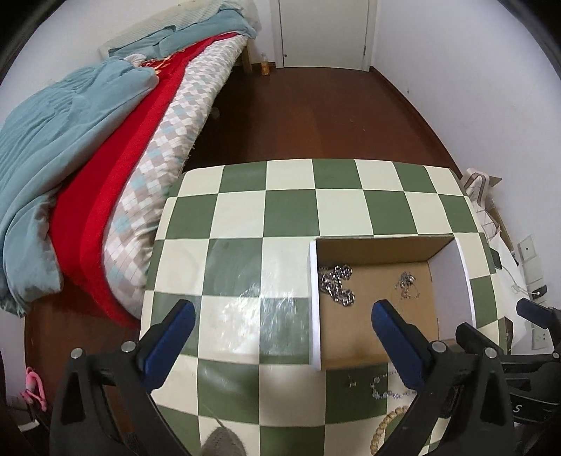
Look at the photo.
### which of pixel (317, 393) and pixel (169, 125) does the camera see from farther away
pixel (169, 125)

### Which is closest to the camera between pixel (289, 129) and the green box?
Not in the image

### At which pixel can you see an open cardboard box, and how far away, in cm?
(315, 298), 17 cm

